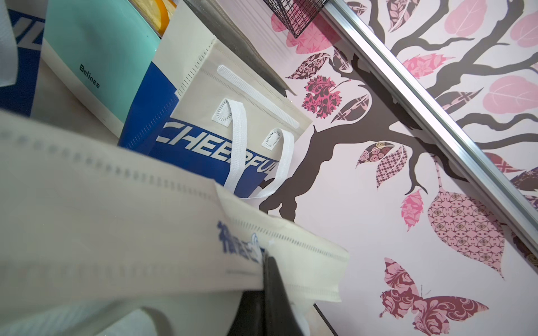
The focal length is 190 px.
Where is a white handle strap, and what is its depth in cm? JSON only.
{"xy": [238, 163], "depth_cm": 23.6}
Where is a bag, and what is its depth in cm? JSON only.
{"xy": [200, 90], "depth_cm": 18.8}
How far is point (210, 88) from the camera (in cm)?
19.1
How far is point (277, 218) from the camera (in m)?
0.11
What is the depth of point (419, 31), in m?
0.33
